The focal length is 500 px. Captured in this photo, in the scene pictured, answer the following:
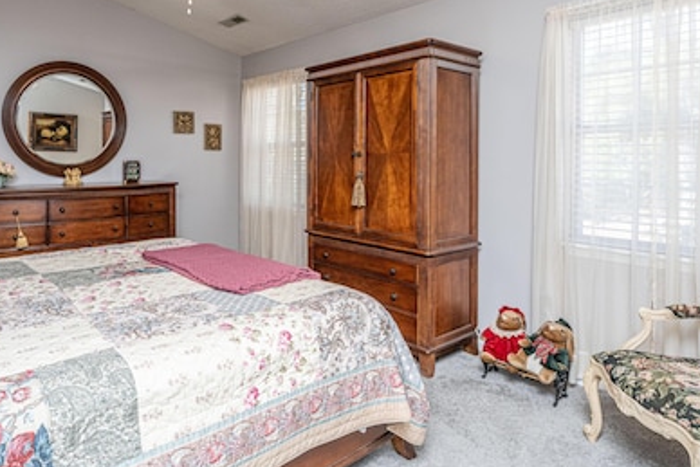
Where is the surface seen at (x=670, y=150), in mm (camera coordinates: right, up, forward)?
(1628, 446, 2729)

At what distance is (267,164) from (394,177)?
6.88ft

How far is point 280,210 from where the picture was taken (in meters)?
4.97

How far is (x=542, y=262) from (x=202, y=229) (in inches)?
136

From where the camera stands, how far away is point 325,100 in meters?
3.71

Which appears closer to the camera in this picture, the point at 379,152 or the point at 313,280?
the point at 313,280

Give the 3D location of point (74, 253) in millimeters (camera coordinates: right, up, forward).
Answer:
(-1583, -112, 2704)

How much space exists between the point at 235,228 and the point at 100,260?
303 cm

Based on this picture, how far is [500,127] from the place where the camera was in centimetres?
342

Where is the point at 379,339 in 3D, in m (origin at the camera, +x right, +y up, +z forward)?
(0.11, -0.43, 2.16)

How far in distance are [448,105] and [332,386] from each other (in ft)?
6.64

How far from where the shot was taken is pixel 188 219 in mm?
5174

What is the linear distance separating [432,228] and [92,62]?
138 inches

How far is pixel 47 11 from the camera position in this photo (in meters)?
3.96

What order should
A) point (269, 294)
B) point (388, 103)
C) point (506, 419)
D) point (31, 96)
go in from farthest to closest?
1. point (31, 96)
2. point (388, 103)
3. point (506, 419)
4. point (269, 294)

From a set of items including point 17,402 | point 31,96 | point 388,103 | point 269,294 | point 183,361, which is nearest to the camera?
point 17,402

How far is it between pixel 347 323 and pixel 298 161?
9.76ft

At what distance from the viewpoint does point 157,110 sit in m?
4.77

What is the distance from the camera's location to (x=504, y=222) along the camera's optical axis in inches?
137

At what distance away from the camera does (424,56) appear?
3.03m

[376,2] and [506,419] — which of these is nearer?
[506,419]

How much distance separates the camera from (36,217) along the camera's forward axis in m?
3.70

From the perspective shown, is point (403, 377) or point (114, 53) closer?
point (403, 377)
